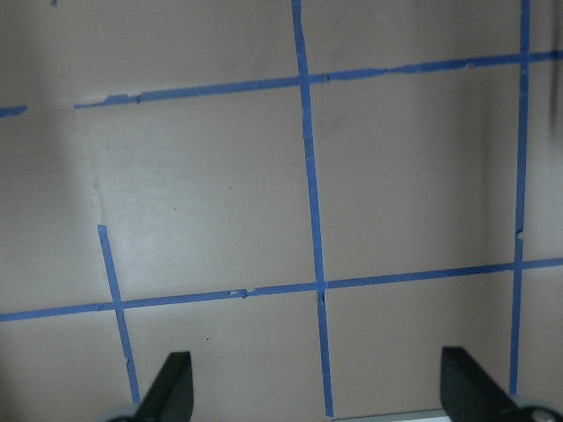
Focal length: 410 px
Quick one: depth of the point at column 398, row 109?
~44.7 centimeters

the camera and the point at column 196, row 156 more than 80 centimeters apart?
no

depth from camera for the point at column 331, row 232
~47.7 centimeters

the depth at the point at column 536, row 217?
~47.6 centimeters

What depth does the camera see the point at column 383, row 297 at?
~49.7 centimeters

How far into the scene is the point at column 382, row 272, counting from the camera?
~48.9 centimeters

